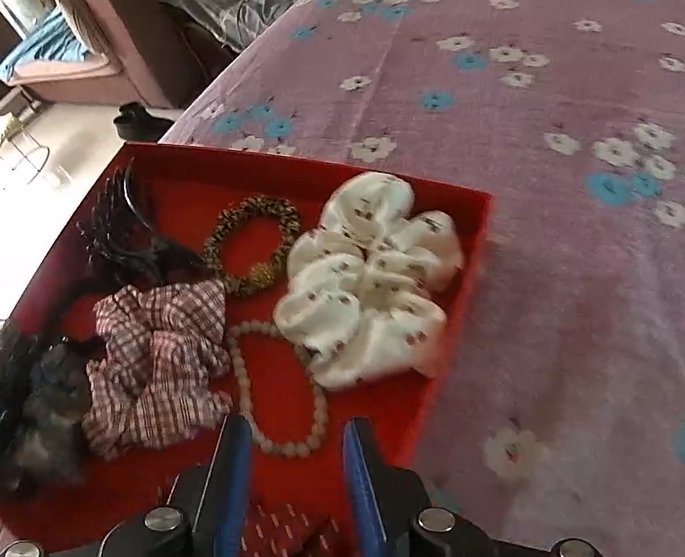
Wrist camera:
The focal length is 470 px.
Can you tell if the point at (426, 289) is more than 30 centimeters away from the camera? no
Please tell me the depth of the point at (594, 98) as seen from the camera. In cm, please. 26
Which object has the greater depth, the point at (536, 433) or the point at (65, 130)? point at (65, 130)
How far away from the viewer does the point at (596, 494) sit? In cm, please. 15
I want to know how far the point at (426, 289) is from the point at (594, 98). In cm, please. 20
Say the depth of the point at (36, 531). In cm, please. 17
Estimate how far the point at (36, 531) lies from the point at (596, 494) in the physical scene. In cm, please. 26
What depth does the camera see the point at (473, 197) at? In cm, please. 20
